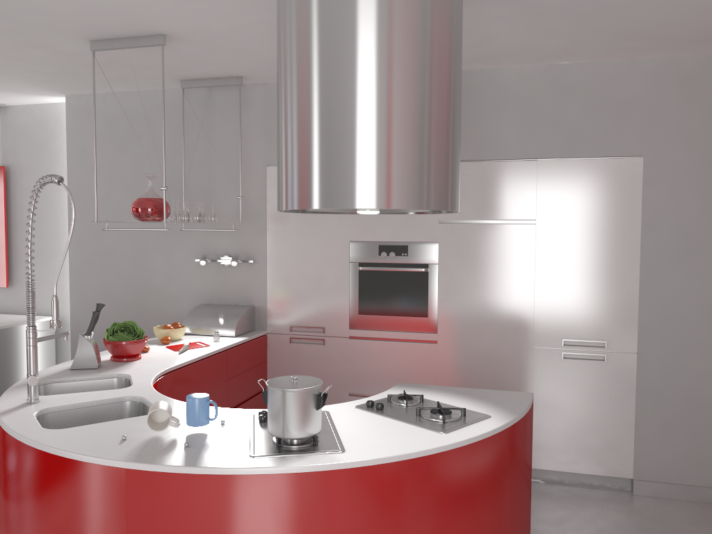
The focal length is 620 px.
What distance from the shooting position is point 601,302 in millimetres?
3737

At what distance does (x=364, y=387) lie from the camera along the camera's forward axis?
4167mm

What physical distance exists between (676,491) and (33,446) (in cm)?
347

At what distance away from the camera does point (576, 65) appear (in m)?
3.70

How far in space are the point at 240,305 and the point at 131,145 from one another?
1.46 m

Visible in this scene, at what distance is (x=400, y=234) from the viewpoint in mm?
4046

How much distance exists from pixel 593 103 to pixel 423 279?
148 cm

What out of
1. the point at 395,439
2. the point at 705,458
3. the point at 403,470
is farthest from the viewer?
the point at 705,458

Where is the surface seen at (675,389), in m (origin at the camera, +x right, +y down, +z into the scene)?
(1.89, 0.73, 3.65)

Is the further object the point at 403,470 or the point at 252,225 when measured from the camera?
the point at 252,225

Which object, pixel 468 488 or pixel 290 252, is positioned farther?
pixel 290 252

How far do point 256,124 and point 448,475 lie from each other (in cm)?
296

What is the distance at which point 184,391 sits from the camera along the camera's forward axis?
10.8 feet

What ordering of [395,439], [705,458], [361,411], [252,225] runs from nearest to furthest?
[395,439] → [361,411] → [705,458] → [252,225]

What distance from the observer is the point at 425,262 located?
4.01 meters

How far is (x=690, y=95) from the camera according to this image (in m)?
3.55

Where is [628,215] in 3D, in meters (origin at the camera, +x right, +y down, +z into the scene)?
(1.62, -0.31, 3.67)

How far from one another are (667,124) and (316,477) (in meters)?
2.98

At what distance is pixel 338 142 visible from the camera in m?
1.89

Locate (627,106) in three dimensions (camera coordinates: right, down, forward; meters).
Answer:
(1.60, -0.95, 3.64)

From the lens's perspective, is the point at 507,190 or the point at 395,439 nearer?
the point at 395,439

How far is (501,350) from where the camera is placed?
3909 millimetres

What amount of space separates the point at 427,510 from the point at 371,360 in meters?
2.15
